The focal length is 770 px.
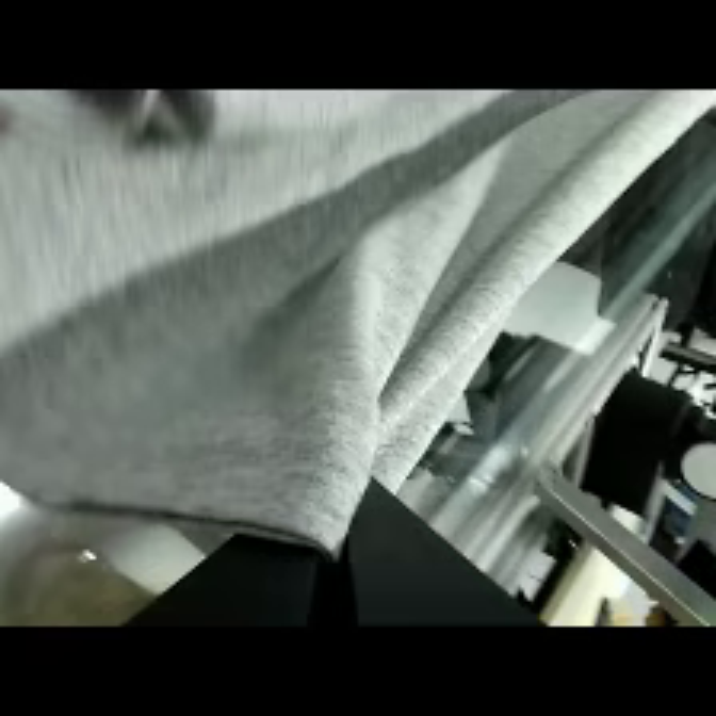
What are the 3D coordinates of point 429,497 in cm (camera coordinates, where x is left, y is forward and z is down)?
(-6.5, 52.2, 8.6)

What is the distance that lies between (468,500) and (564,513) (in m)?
0.113

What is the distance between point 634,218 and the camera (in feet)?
2.391

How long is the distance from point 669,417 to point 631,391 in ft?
0.151

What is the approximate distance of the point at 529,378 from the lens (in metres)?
0.616

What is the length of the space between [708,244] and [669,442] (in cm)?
50.7

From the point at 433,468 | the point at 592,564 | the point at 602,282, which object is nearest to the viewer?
the point at 433,468

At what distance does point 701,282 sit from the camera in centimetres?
121.9

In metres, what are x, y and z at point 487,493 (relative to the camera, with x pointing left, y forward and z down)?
(-0.124, 0.618, 0.100)

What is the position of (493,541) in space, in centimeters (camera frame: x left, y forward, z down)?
(-13.5, 64.7, 14.5)

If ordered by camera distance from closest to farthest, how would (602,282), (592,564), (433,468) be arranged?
(433,468), (602,282), (592,564)

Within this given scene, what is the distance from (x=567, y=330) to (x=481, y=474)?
0.161 m

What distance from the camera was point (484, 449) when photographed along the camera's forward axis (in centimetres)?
58.0

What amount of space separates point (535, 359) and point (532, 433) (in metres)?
0.079

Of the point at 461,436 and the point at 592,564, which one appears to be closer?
the point at 461,436

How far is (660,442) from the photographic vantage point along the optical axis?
2.447ft

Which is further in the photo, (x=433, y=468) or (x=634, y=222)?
(x=634, y=222)

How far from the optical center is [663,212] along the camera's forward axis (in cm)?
80.9

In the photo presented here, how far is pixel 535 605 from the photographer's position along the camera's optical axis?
36.80 inches

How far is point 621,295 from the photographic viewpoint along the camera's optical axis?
0.765m

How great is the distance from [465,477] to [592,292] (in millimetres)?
234

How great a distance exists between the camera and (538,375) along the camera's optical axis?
632 millimetres

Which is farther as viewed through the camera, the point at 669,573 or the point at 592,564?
the point at 592,564
